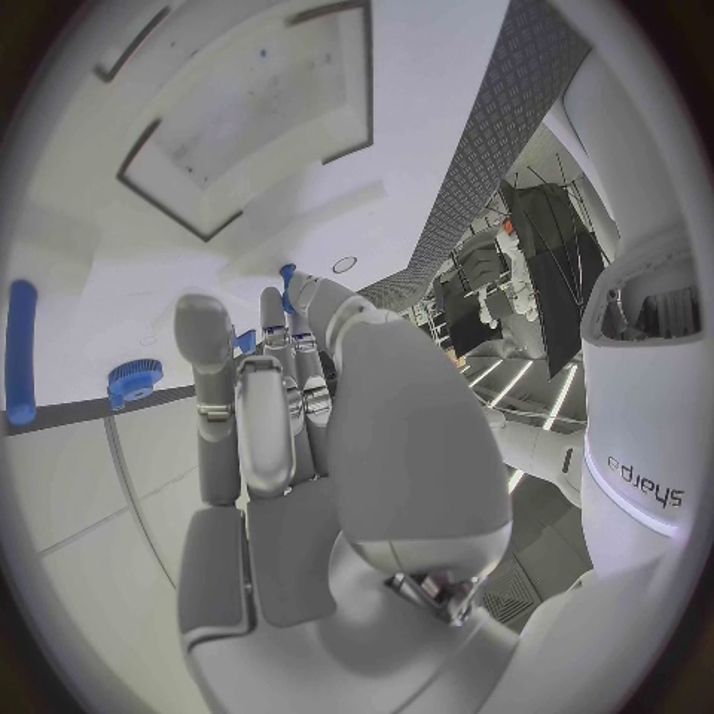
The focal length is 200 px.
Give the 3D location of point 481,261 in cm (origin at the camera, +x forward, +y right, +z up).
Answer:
(131.2, 102.7, 59.4)

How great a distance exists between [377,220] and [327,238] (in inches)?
1.47

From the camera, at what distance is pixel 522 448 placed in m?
0.35

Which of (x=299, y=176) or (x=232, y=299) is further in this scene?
(x=232, y=299)

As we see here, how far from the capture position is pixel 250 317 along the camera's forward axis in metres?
0.17

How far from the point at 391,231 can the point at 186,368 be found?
0.896 feet

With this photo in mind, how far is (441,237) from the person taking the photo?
0.692ft

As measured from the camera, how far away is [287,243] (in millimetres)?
109

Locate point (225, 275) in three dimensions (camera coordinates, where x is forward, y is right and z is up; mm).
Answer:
(107, -78, 39)

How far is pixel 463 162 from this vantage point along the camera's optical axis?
0.336ft

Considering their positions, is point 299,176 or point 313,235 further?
point 313,235

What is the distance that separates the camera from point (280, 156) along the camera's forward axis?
50 mm

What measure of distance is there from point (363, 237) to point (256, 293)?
90 mm

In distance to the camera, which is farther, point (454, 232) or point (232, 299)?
point (454, 232)

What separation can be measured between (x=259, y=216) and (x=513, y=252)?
277.5 centimetres

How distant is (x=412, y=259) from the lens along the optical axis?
9.59 inches

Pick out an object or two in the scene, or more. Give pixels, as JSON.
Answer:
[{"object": "blue cylinder", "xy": [20, 353]}]

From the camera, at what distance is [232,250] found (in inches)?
3.64
